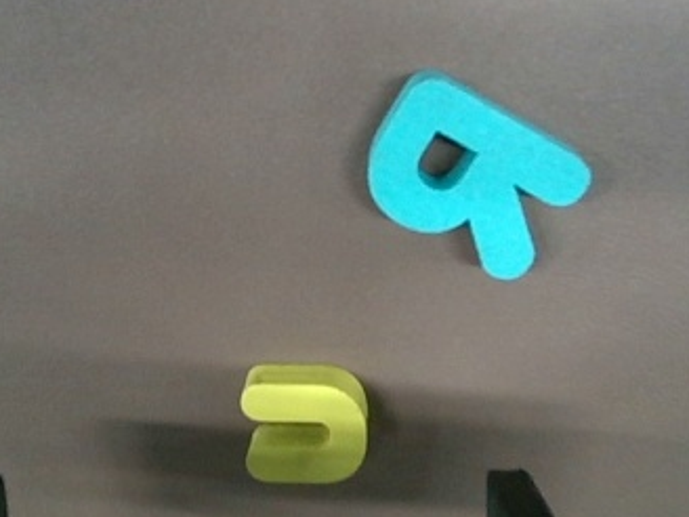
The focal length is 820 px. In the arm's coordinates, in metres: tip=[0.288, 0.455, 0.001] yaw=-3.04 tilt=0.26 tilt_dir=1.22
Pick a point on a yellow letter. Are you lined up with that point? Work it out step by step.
Yellow letter: at (307, 421)
Going straight down, the gripper lands at: (254, 464)
Gap right in the image ~ 0.013 m
Gap up in the image ~ 0.016 m
Image right, in the arm's axes = (cos(yaw), sin(yaw)) = (cos(-3.04), sin(-3.04)) = (-0.995, -0.101)
Image up, in the arm's axes = (-sin(yaw), cos(yaw)) = (0.101, -0.995)
Move = gap right * image right + gap up * image up = 0.013 * (-0.995, -0.101) + 0.016 * (0.101, -0.995) = (-0.011, -0.017) m
Target = tip + move = (0.288, 0.455) + (-0.011, -0.017) = (0.277, 0.438) m
Length of the move = sqrt((-0.011)**2 + (-0.017)**2) = 0.02025 m
Lined up (within 0.02 m)? 0.02025 >= 0.02, so no
